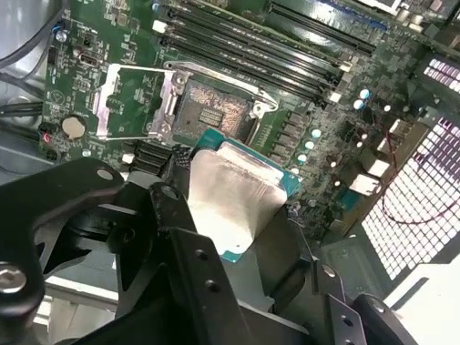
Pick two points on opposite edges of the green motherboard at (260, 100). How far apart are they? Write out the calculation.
Physical span ≈ 27.9 cm
Edge pixels: (64, 38), (381, 138)
Apparent span = sqrt((381 - 64)^2 + (138 - 38)^2) = 332 px
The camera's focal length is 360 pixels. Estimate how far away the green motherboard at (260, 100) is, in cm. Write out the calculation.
Distance from the camera = focal length * physical span / apparent span = 360 * 27.9 / 332 = 30.3 cm
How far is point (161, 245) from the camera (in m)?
0.091
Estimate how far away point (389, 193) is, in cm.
31.0
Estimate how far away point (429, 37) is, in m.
0.217
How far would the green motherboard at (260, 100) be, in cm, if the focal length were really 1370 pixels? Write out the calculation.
Distance from the camera = focal length * physical span / apparent span = 1370 * 27.9 / 332 = 115.1 cm
